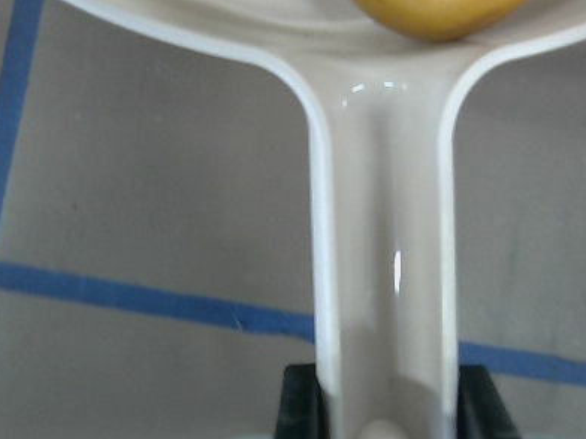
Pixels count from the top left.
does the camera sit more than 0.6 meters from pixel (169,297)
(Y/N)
N
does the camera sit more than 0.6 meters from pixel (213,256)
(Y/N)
N
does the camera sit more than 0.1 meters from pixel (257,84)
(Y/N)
Y
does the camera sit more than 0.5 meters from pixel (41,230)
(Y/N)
N
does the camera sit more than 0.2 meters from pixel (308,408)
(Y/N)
N
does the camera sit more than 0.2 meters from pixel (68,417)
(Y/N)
Y
